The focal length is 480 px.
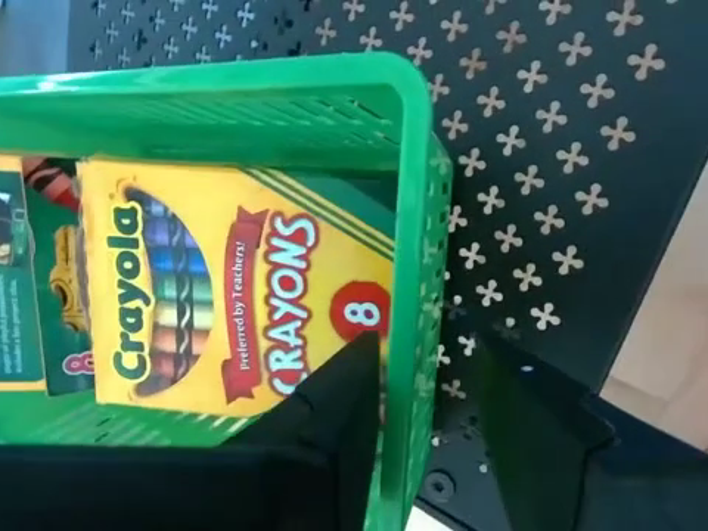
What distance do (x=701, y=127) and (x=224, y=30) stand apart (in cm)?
13.9

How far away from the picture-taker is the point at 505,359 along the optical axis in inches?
3.44

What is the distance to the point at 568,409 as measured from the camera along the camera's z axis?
2.64 inches

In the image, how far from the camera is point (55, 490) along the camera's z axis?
0.037 meters

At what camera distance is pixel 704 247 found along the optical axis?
224 millimetres

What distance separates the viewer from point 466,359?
132 mm

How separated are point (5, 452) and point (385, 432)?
0.062 meters

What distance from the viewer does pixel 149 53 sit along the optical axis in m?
0.177

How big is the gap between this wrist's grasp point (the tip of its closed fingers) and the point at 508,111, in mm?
63

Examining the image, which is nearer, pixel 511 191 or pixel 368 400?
pixel 368 400

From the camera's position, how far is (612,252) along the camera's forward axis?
0.362 ft

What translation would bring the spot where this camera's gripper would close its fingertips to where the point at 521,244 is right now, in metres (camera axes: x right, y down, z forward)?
(0.027, -0.026, 0.012)

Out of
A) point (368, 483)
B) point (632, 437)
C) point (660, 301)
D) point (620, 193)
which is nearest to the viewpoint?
point (632, 437)

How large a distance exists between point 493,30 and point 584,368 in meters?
0.088

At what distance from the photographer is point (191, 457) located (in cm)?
3.5

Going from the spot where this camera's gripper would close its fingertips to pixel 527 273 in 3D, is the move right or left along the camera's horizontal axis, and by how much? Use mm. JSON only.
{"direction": "right", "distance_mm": 28}

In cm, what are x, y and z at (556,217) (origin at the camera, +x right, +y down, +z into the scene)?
(5.0, -1.2, 11.6)

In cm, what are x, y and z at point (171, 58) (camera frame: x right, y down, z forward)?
(-6.4, -7.3, 17.1)

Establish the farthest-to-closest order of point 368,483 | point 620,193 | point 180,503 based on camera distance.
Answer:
point 620,193, point 368,483, point 180,503

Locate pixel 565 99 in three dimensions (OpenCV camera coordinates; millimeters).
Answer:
(50, -39, 110)

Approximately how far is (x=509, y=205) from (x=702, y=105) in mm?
46

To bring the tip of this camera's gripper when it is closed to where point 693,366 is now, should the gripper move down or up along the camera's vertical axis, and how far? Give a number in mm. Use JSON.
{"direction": "down", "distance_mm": 32}

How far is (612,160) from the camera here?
107 mm

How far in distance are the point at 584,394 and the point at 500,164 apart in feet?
0.220

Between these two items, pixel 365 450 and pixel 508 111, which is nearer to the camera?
pixel 365 450

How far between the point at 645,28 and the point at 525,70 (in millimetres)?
26
